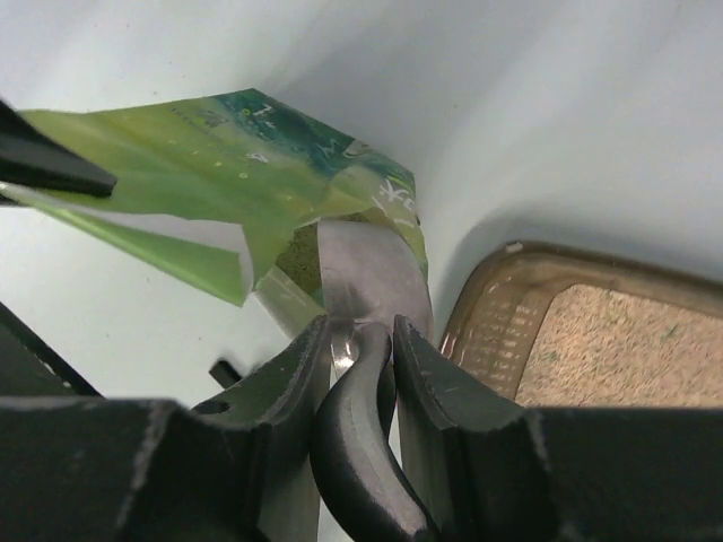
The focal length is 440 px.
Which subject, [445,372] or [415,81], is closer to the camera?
[445,372]

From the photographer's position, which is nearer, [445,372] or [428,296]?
[445,372]

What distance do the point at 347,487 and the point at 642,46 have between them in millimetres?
487

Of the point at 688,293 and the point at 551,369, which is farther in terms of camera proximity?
the point at 551,369

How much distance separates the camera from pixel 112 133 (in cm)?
21.2

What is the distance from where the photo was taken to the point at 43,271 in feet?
1.52

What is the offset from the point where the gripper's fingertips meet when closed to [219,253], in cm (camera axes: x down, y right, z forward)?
(-2.5, -5.5, 1.8)

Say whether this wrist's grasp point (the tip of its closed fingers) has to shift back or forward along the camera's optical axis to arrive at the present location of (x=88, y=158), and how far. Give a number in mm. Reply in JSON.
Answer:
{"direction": "forward", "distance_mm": 36}

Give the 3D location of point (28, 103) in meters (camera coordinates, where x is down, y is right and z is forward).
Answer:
(-0.173, -0.343, 0.444)

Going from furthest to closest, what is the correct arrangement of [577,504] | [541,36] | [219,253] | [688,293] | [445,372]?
[541,36]
[688,293]
[219,253]
[445,372]
[577,504]

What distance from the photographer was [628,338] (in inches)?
16.84

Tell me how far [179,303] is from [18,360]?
7.47 inches

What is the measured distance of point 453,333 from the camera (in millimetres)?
381

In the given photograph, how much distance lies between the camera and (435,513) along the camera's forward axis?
7.5 cm

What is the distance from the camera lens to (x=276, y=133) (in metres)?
0.31

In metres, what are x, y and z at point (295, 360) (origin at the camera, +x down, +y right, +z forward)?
(0.020, -0.016, 0.101)

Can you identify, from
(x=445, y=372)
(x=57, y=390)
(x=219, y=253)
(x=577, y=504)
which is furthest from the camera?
(x=57, y=390)

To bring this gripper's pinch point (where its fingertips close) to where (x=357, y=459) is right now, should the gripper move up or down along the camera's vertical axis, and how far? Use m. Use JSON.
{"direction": "down", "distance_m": 0.018}

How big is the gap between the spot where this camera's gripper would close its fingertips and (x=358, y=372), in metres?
0.04

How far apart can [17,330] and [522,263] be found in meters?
0.52

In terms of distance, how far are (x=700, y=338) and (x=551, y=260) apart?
7.93 inches

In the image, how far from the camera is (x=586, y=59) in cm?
41.1

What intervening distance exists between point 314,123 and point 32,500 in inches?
14.68

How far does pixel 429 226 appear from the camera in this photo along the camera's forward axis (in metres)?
0.44

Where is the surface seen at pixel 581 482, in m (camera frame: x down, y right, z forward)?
(0.015, 0.015, 0.031)

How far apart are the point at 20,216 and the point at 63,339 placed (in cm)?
13.6

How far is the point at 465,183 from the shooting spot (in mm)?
429
